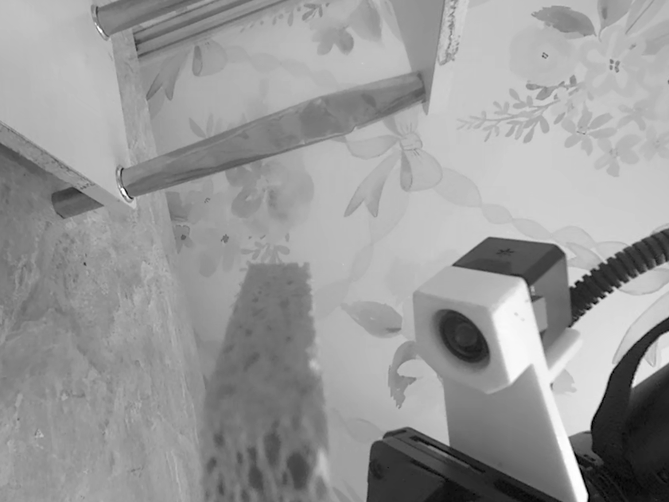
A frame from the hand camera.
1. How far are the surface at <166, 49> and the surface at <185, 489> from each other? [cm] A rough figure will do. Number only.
66
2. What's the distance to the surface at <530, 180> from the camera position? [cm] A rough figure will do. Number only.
80
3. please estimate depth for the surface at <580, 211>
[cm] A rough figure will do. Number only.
79
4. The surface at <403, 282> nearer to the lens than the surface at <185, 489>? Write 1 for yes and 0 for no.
0
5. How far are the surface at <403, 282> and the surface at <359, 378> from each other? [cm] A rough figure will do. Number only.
14
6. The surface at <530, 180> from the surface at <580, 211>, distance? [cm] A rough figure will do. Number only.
8
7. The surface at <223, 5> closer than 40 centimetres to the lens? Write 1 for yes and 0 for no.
0
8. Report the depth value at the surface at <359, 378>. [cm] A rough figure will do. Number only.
78
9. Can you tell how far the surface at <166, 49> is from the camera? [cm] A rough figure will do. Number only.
88
